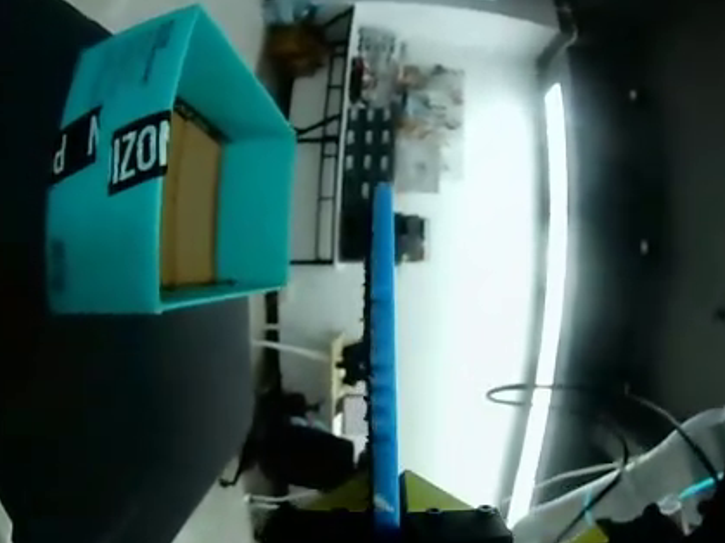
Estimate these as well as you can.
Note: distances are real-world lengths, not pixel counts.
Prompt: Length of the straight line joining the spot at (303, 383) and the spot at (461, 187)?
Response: 2.22m

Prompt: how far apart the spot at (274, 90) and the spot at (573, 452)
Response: 4.29m

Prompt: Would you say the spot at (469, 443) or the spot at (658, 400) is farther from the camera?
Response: the spot at (469, 443)

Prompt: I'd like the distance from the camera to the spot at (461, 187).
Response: 3.07m

